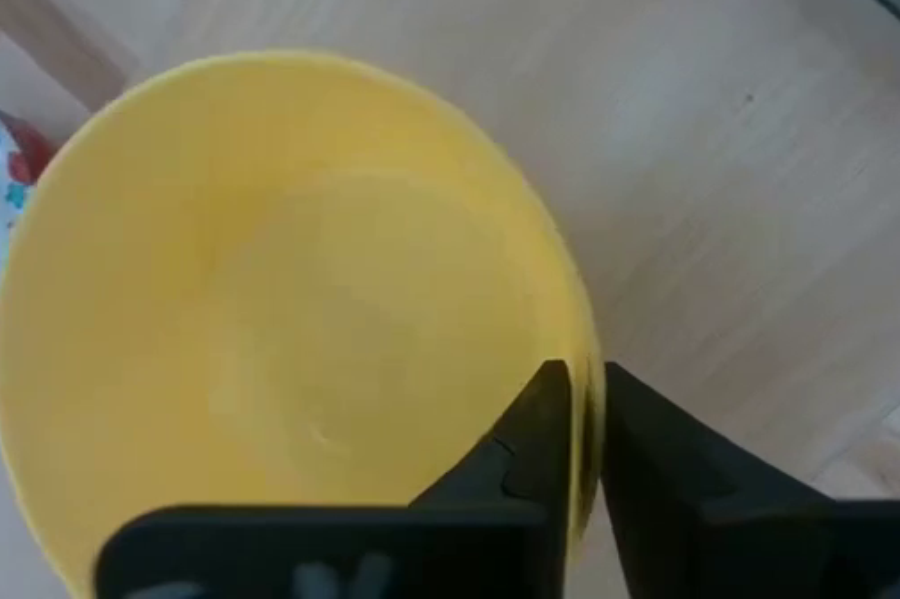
Where does the speckled bowl at x=0, y=154 sit relative to the end effector, in its frame, along all three axes? Give it in mm. Roughly is fine. Answer: The gripper-frame move from the fingertips to the speckled bowl at x=0, y=154 is 304 mm left, 9 mm up and 228 mm forward.
Depth of the yellow bowl at x=291, y=303 from the viewer? Give it in mm. Roughly is fine. Answer: The yellow bowl at x=291, y=303 has a depth from the camera of 146 mm.
Need the left-right offset of the yellow bowl at x=291, y=303 wrt the fingertips. Give it in mm. Roughly is fine. Answer: Relative to the jaws, the side-to-side position of the yellow bowl at x=291, y=303 is 70 mm left.
